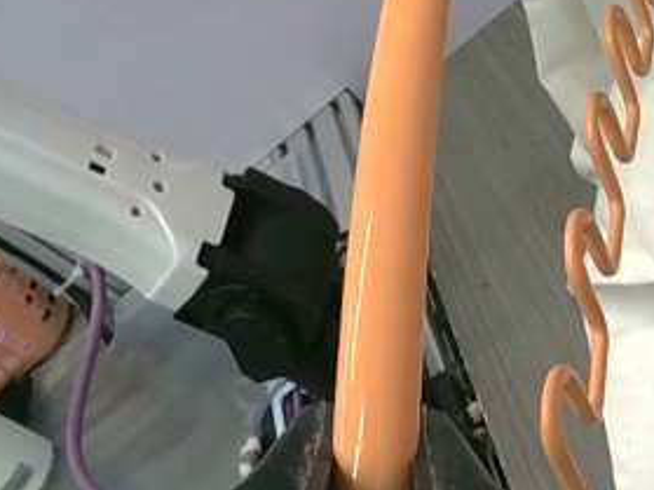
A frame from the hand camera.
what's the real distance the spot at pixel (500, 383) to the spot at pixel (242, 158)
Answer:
about 40.9 centimetres
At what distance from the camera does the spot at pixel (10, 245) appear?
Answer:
about 81.7 centimetres
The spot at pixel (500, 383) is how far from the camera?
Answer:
about 49.1 centimetres
